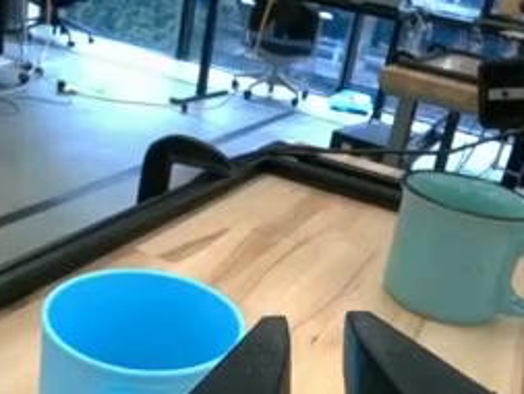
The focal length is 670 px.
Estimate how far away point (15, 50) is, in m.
5.031
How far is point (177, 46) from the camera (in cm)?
487.6
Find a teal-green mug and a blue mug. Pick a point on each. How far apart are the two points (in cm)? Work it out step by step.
Teal-green mug: pixel (462, 241), depth ≈ 50.7 cm
Blue mug: pixel (141, 326), depth ≈ 32.9 cm
Offset in the image plane ≈ 21.7 cm
Depth offset = 50.7 − 32.9 = 17.8 cm
Total distance = √(offset in the image plane² + depth offset²) = √(21.7² + 17.8²) = 28.1 cm
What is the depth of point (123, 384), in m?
0.247
